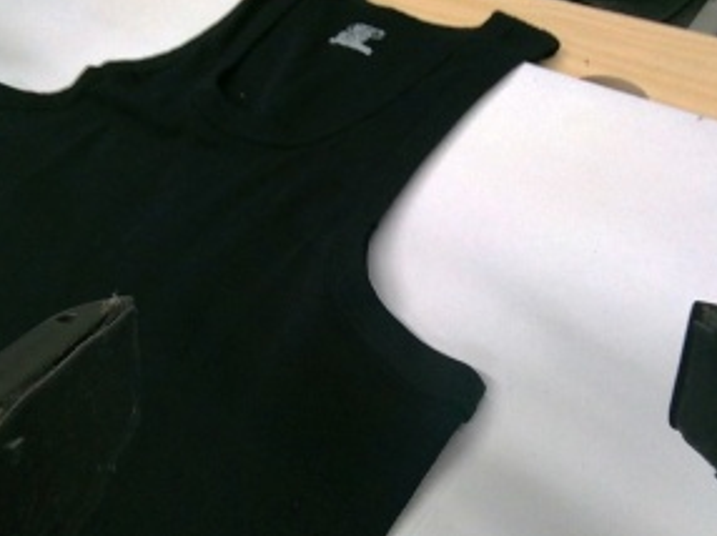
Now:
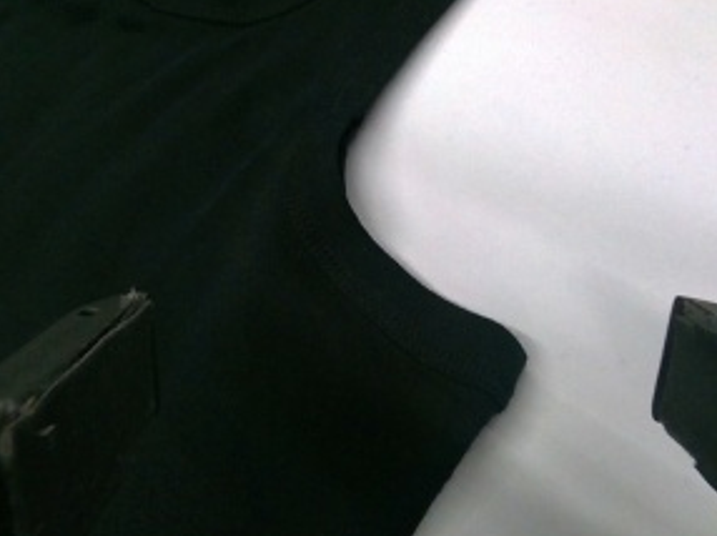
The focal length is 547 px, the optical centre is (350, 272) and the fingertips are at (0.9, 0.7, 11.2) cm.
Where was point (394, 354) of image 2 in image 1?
[399, 383]
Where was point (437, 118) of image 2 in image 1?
[429, 225]
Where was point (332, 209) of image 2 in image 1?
[359, 286]
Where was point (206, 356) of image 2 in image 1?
[270, 385]
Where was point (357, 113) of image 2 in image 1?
[375, 218]
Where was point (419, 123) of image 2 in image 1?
[417, 228]
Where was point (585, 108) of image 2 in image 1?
[530, 222]
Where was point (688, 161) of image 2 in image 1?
[597, 260]
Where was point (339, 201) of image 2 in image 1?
[364, 281]
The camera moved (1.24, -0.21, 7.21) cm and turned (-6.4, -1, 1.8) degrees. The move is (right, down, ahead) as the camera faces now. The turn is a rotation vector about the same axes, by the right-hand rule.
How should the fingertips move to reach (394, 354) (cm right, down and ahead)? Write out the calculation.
In image 1: (399, 383)
Lens distortion: small
With the camera's turn undone = (399, 383) rotated by (6.4, 1, -1.8) degrees = (410, 319)
Shift in y = 319 − 354 = -35 px
Pixels from centre = 319 − 272 = 47 px
Depth = (focal length × move down − pixels from centre × move ahead) ÷ shift = (547 × (-0.21) − 47 × 7.21) ÷ (-35) = (-114.87 − 338.87) ÷ (-35) = -453.74 ÷ (-35) = 13.0 cm
Right of the camera = (x − centre x) × depth ÷ focal length = (394 − 350) × 13.0 ÷ 547 = 1.0 cm
Down from the camera = (y − centre y) × depth ÷ focal length = (354 − 272) × 13.0 ÷ 547 = 1.9 cm
From the fingertips = (right, down, depth) − fingertips = (1.0, 1.9, 13.0) − (0.9, 0.7, 11.2) = (0.1, 1.2, 1.8) cm
Would the fingertips close on that exact spot? maybe
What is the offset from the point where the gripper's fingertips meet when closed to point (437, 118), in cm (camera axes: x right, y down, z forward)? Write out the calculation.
In image 1: (429, 225)
Lens distortion: small
With the camera's turn undone = (429, 225) rotated by (6.4, 1, -1.8) degrees = (438, 160)
Shift in y = 160 − 118 = 42 px
Pixels from centre = 160 − 272 = -112 px
Depth = (focal length × move down − pixels from centre × move ahead) ÷ shift = (547 × (-0.21) − (-112) × 7.21) ÷ 42 = (-114.87 − (-807.52)) ÷ 42 = 692.65 ÷ 42 = 16.5 cm
Right of the camera = (x − centre x) × depth ÷ focal length = (437 − 350) × 16.5 ÷ 547 = 2.6 cm
Down from the camera = (y − centre y) × depth ÷ focal length = (118 − 272) × 16.5 ÷ 547 = -4.6 cm
From the fingertips = (right, down, depth) − fingertips = (2.6, -4.6, 16.5) − (0.9, 0.7, 11.2) = (1.7, -5.3, 5.3) cm
Would the fingertips close on that exact spot? no
